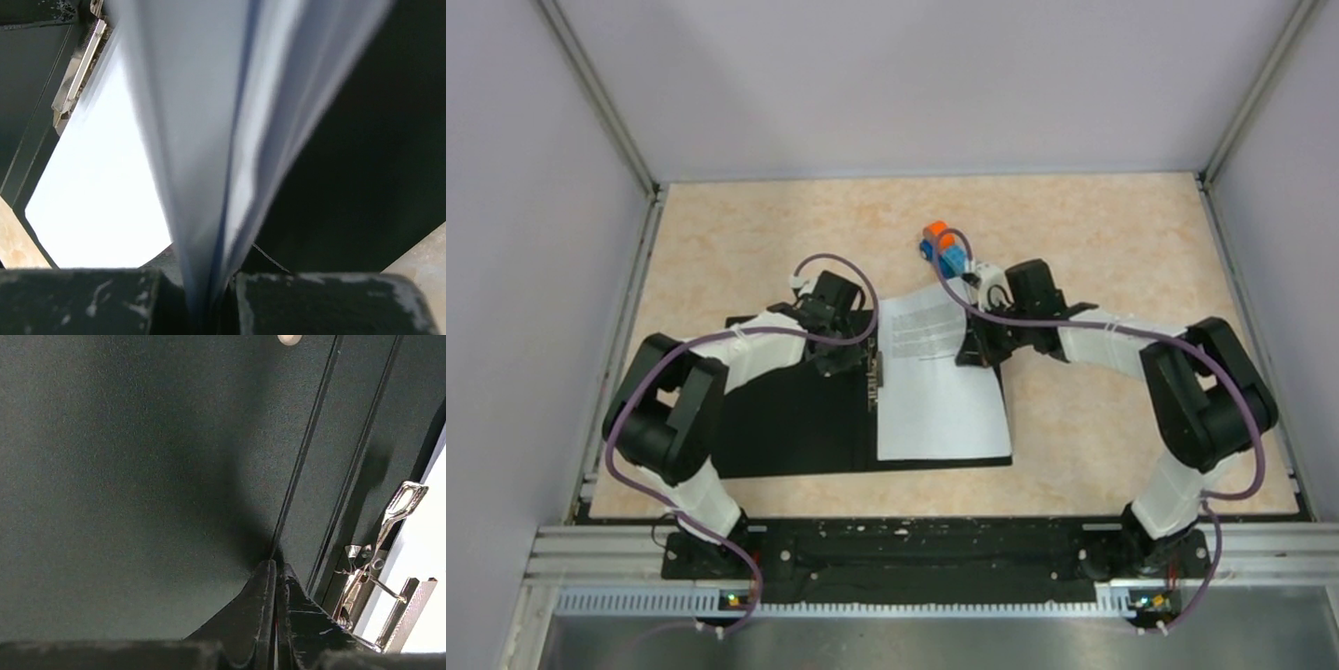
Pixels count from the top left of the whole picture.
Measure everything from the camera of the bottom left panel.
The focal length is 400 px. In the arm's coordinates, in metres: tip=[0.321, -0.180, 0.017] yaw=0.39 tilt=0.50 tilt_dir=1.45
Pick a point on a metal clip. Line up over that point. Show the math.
Metal clip: pixel (411, 616)
Spot straight below the gripper: (273, 572)
Error right in the picture ≈ 0.047 m
Error up in the picture ≈ -0.013 m
Picture right, in the arm's axes = (cos(yaw), sin(yaw)) = (cos(0.39), sin(0.39)) = (0.925, 0.380)
Picture up, in the arm's axes = (-sin(yaw), cos(yaw)) = (-0.380, 0.925)
Move = error right * picture right + error up * picture up = 0.047 * (0.925, 0.380) + (-0.013) * (-0.380, 0.925) = (0.048, 0.006) m
Target = tip + move = (0.321, -0.180) + (0.048, 0.006) = (0.369, -0.174) m
Length of the move = sqrt(0.048^2 + 0.006^2) = 0.048 m
Lined up before the move (within 0.02 m)? 0.048 >= 0.02, so no
